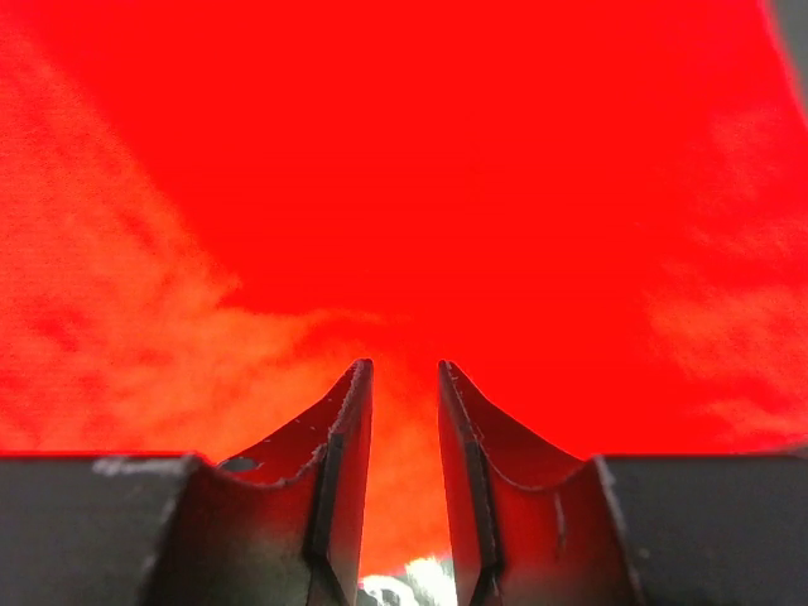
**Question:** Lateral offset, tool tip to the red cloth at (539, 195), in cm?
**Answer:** 4.2 centimeters right.

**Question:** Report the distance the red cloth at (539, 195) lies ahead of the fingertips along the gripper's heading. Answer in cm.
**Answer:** 4.4 centimeters.

